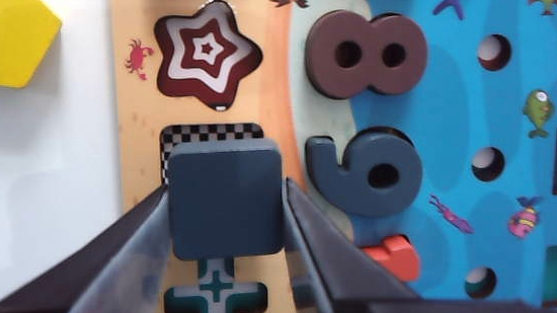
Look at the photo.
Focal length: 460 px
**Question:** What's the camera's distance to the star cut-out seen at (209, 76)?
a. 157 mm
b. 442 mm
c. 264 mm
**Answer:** a. 157 mm

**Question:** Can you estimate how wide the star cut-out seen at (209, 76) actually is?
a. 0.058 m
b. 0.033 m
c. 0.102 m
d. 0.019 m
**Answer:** b. 0.033 m

